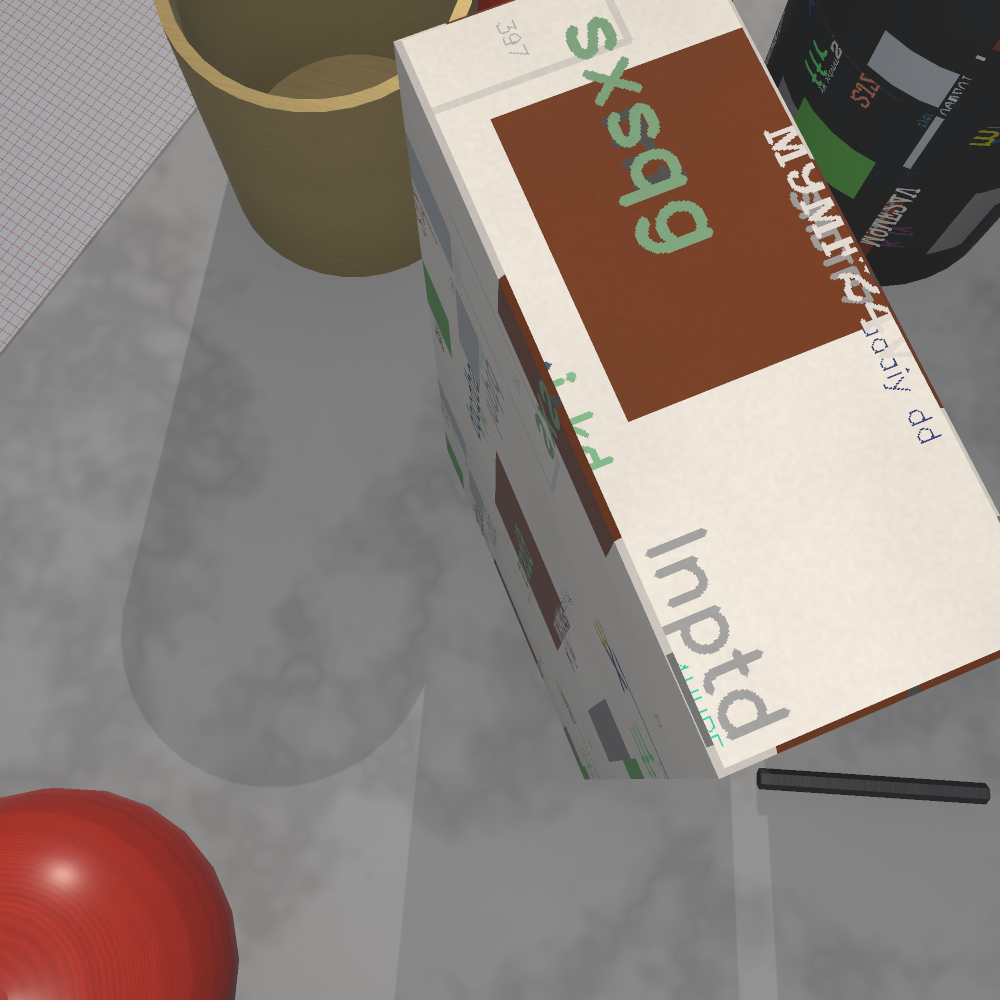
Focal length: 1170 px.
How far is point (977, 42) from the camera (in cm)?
21.5
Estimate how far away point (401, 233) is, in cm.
30.2
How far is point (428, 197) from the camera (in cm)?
15.9
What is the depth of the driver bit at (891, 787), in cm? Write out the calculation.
True span ≈ 5.7 cm
Opposite edges: (756, 778), (989, 794)
Apparent span = √((989 − 756)² + (794 − 778)²) = 234 px
Distance from the camera = focal length × true span ÷ apparent span = 1170 × 5.7 ÷ 234 = 28.5 cm
